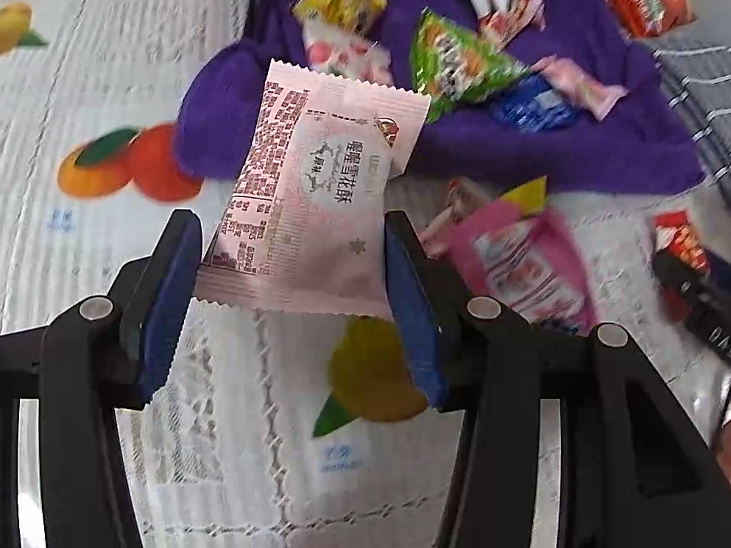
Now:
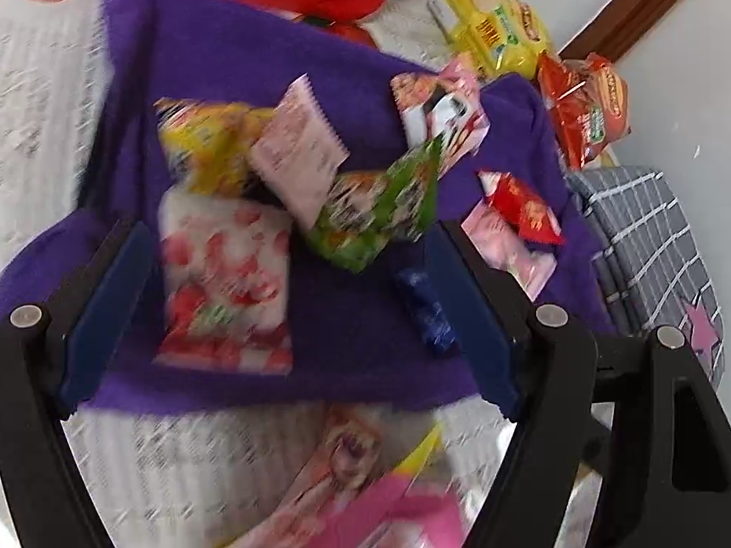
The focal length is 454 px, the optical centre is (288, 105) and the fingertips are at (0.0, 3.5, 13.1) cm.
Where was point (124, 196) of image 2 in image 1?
[274, 48]
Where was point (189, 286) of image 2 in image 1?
[329, 70]
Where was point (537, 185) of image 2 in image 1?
[599, 41]
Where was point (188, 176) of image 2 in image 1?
[317, 17]
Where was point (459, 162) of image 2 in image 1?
[528, 27]
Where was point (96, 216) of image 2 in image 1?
[258, 44]
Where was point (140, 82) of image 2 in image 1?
out of view
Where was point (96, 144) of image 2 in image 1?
[250, 16]
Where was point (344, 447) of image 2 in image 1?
[459, 196]
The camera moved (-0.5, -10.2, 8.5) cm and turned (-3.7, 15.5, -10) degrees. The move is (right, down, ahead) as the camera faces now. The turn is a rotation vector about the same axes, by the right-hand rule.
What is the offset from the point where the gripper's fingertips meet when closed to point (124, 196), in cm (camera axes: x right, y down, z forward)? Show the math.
In image 1: (274, 48)
Lens distortion: small
With the camera's turn undone = (274, 48) rotated by (3.7, -15.5, 10) degrees = (160, 2)
Parallax in y = 2 − 196 = -194 px
Pixels from centre = 2 − 105 = -103 px
Depth = (focal length × move down − pixels from centre × move ahead) ÷ parallax = (454 × (-10.2) − (-103) × 8.5) ÷ (-194) = (-4630.8 − (-875.5)) ÷ (-194) = -3755.3 ÷ (-194) = 19.4 cm
Right of the camera ≈ -7.4 cm
Down from the camera ≈ 4.1 cm
From the fingertips = (right, down, depth) − fingertips = (-7.4, 4.1, 19.4) − (0.0, 3.5, 13.1) = (-7.4, 0.6, 6.3) cm
Between the fingers? no
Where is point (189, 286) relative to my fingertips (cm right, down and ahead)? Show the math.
In image 1: (329, 70)
Lens distortion: large, but it has little effect on this depth
With the camera's turn undone = (329, 70) rotated by (3.7, -15.5, 10) degrees = (214, 37)
Parallax in y = 37 − 286 = -249 px
Pixels from centre = 37 − 105 = -68 px
Depth = (focal length × move down − pixels from centre × move ahead) ÷ parallax = (454 × (-10.2) − (-68) × 8.5) ÷ (-249) = (-4630.8 − (-578)) ÷ (-249) = -4052.8 ÷ (-249) = 16.3 cm
Right of the camera ≈ -3.8 cm
Down from the camera ≈ 7.0 cm
From the fingertips = (right, down, depth) − fingertips = (-3.8, 7.0, 16.3) − (0.0, 3.5, 13.1) = (-3.8, 3.5, 3.2) cm
Between the fingers? no
